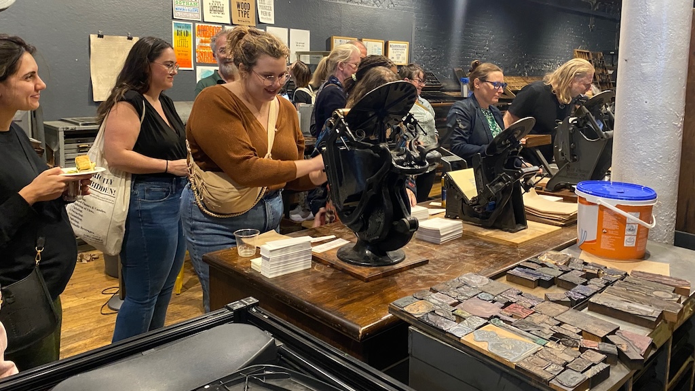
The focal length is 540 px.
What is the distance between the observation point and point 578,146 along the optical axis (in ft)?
9.50

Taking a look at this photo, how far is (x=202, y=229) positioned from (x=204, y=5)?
3.92 meters

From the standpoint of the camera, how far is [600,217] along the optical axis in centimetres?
176

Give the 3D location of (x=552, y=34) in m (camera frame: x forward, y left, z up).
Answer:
(10.58, -4.00, 3.14)

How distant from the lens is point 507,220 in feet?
7.06

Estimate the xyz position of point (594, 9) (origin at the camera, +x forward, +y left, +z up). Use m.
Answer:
(11.48, -5.22, 3.94)

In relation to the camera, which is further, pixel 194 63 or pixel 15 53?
pixel 194 63

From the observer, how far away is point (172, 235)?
97.8 inches

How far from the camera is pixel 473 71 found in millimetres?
3574

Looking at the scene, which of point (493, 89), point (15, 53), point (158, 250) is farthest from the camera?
point (493, 89)

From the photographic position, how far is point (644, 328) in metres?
1.17

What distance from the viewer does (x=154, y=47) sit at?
8.22ft

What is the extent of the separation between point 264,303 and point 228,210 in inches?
20.8

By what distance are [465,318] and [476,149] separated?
2.37 m

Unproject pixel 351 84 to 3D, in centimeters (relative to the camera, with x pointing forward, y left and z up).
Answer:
(293, -2, 60)

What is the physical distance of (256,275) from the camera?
1.65 metres

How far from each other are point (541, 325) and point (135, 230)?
186 centimetres

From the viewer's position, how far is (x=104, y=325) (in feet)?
10.6

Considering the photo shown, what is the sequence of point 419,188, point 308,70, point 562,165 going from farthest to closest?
point 308,70 > point 419,188 > point 562,165

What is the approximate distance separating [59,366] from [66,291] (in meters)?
3.49

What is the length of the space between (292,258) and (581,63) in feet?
10.6

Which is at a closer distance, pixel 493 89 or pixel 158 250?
pixel 158 250

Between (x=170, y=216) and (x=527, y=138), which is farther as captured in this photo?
(x=527, y=138)
